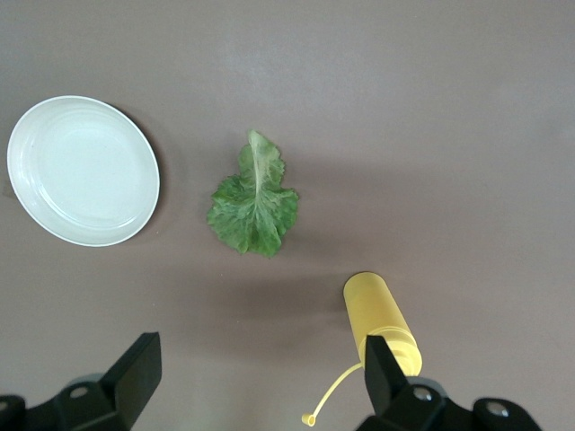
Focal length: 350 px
<question>Guess how far point (233,41) is from the lens. (in centimeters)</question>
<answer>43cm</answer>
<question>How far into the scene is point (92,66), counting from the camera? (in centimeters)</question>
<answer>44cm</answer>
<question>what depth is point (138,42) at
(in centimeters)</question>
<answer>43cm</answer>
<question>Does point (203,107) lie beyond 80cm of the camera?</question>
<answer>No</answer>
